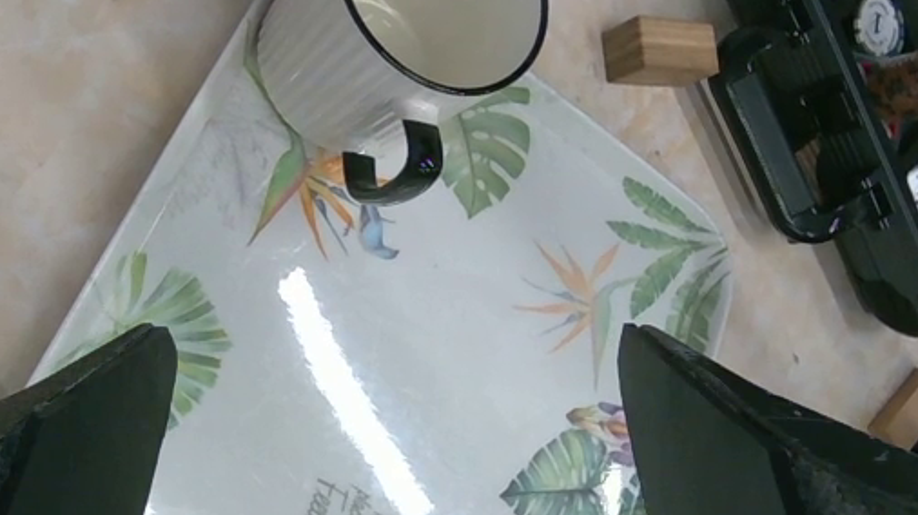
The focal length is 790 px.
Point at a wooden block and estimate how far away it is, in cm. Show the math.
Location: (661, 53)
Endpoints: (602, 49), (714, 54)
Apparent span = sqrt((714 - 602)^2 + (54 - 49)^2) = 112 px
Actual span ≈ 6.4 cm
Depth = focal length * actual span / apparent span = 790 * 6.4 / 112 = 45.1 cm
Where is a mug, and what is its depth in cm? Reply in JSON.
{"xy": [405, 22], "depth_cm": 36.9}
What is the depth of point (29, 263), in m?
0.30
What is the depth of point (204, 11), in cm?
34.2
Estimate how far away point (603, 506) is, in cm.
40.1
